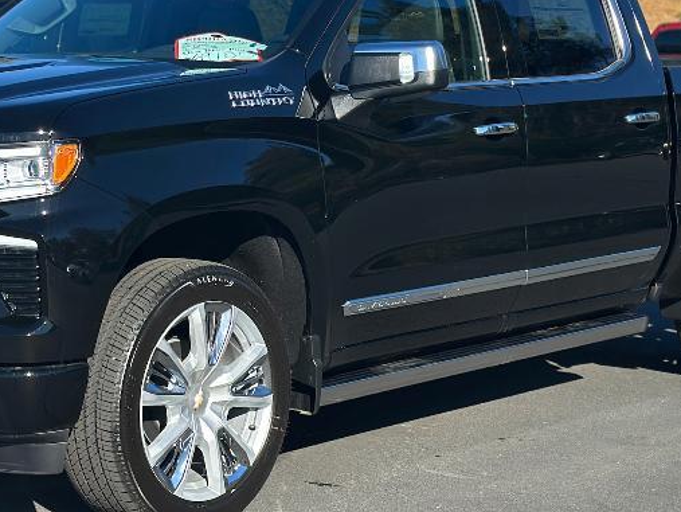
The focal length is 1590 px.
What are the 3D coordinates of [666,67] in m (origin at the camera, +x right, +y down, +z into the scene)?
(1.47, -0.85, 7.24)

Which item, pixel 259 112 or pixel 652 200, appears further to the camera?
pixel 652 200

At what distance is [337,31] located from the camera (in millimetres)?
5703

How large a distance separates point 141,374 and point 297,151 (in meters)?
0.99

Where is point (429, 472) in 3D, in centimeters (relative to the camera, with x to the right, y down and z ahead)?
(33, 81, 605)

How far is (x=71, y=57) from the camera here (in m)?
5.83

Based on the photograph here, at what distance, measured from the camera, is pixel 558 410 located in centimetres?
716

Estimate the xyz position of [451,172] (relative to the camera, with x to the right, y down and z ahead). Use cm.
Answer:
(42, -31, 599)

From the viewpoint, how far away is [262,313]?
529cm

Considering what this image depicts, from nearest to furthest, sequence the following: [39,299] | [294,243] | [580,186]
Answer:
[39,299] → [294,243] → [580,186]

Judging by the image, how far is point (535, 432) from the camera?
674 centimetres

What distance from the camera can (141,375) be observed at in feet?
16.1

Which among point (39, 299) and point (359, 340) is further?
point (359, 340)

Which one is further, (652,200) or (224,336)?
(652,200)

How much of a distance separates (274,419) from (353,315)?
0.53 meters

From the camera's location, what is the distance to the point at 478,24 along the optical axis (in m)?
6.36

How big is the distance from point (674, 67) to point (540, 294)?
1.44m

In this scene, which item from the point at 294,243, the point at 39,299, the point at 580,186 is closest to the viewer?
the point at 39,299

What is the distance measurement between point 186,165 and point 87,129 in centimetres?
39

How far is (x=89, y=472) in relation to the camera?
16.2 feet

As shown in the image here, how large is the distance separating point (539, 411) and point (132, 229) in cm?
283

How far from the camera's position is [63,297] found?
4.67 m

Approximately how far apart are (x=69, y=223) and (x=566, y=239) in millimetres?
2569
